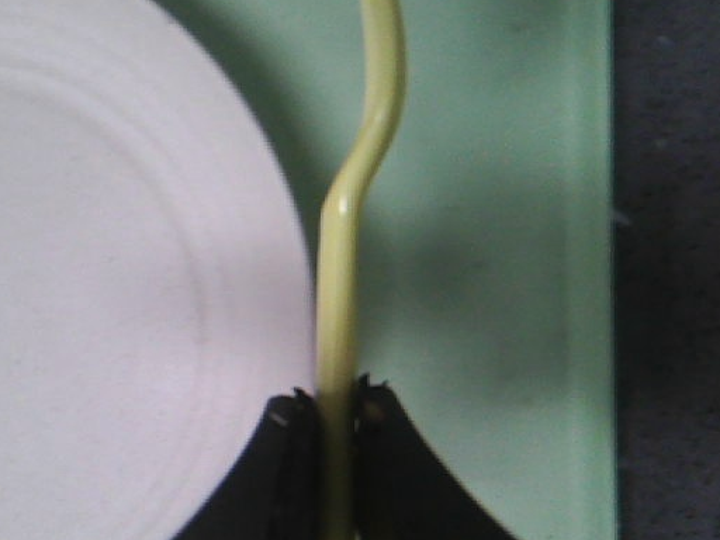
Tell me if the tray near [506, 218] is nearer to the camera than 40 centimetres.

Yes.

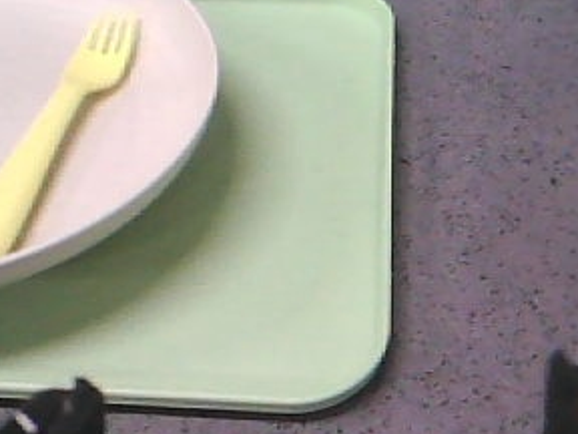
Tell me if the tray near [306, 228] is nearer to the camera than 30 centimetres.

No.

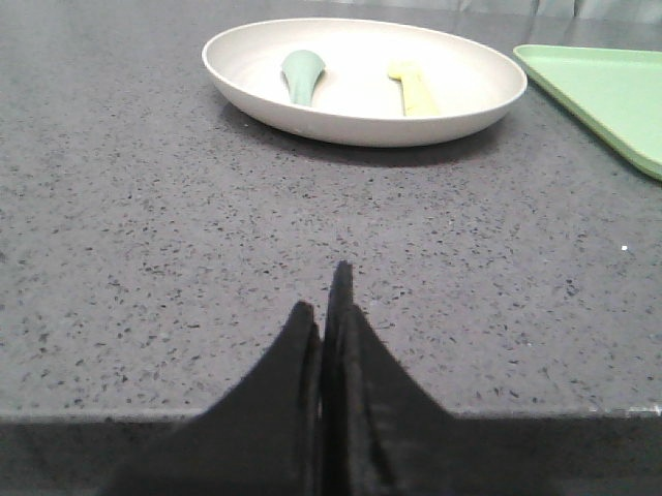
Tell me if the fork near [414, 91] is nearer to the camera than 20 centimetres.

No.

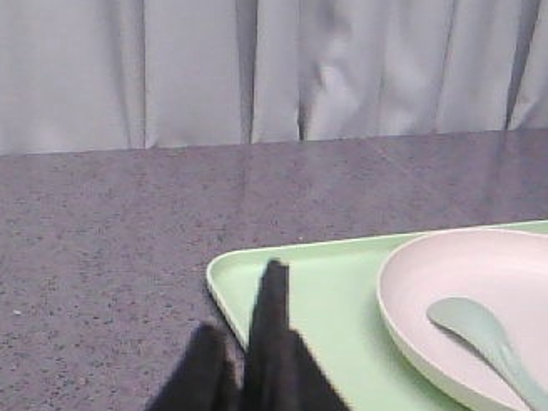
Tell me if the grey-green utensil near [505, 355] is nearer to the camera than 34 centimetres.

No.

